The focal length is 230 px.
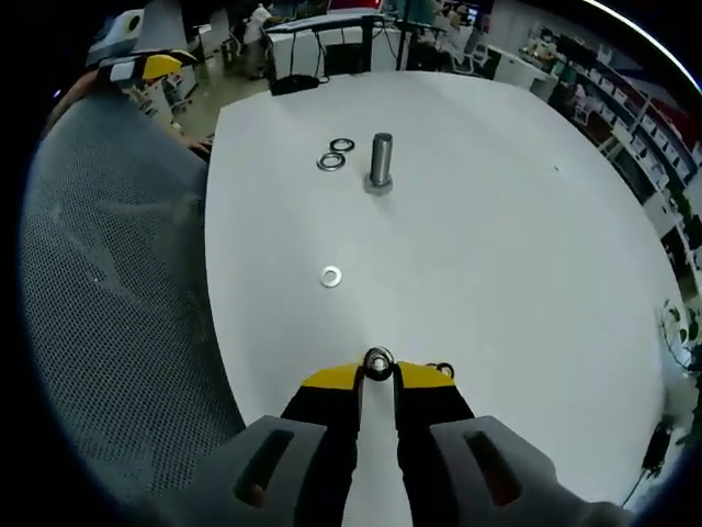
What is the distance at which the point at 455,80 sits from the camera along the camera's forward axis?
0.52 m

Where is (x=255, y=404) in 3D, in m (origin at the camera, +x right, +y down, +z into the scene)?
(-0.092, 0.117, 0.147)

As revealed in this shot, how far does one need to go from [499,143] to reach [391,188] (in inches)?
10.80

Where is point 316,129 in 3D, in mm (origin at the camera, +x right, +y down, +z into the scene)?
(-81, -211, 319)

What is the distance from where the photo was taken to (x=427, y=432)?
0.188 ft

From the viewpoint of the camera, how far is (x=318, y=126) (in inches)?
12.68

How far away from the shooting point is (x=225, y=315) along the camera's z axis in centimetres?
18.1

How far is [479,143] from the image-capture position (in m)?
0.33

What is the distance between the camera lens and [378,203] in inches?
9.72

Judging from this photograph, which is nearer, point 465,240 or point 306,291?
point 306,291

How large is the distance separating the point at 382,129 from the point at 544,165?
32.8 cm

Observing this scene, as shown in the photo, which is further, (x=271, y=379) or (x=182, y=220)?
(x=182, y=220)

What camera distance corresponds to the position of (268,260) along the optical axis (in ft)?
0.69

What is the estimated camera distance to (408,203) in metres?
0.25

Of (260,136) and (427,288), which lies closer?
(427,288)

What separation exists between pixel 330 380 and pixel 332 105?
17.42 inches

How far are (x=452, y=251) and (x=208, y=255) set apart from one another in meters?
0.26
